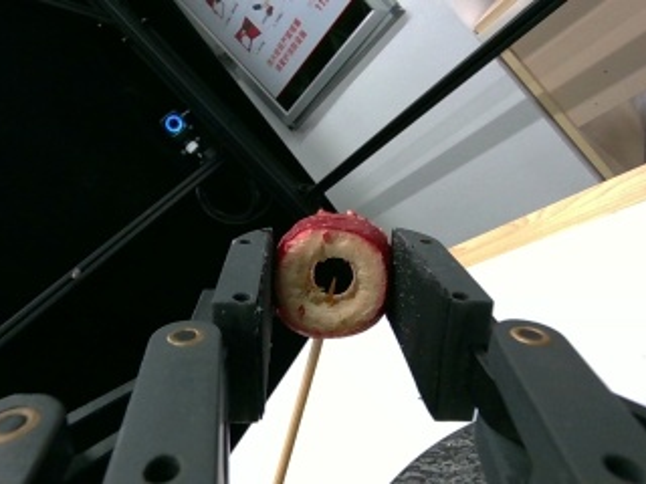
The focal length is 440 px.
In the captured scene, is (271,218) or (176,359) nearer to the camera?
(176,359)

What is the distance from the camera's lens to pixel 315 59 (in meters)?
1.498

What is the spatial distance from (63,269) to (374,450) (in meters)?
1.063

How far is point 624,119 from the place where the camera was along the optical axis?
1584mm

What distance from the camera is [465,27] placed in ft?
4.156

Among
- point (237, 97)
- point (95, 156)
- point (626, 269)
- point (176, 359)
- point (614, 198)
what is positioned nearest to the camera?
point (176, 359)

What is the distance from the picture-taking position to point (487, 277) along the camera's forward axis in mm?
410

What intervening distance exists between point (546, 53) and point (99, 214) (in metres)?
1.350

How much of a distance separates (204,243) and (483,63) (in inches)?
36.30

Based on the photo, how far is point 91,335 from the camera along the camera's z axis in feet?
3.619

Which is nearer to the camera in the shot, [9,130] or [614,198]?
[614,198]

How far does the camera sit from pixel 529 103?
4.388ft

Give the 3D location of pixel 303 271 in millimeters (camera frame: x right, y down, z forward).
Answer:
(-5, 7, 104)

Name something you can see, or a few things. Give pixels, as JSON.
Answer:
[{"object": "cored red fruit ring", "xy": [334, 273]}]

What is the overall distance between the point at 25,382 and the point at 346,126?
4.067 ft

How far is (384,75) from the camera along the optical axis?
143.7 centimetres

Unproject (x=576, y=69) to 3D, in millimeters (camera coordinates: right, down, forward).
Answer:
(716, -490, 1277)

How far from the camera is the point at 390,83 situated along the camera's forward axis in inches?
56.73
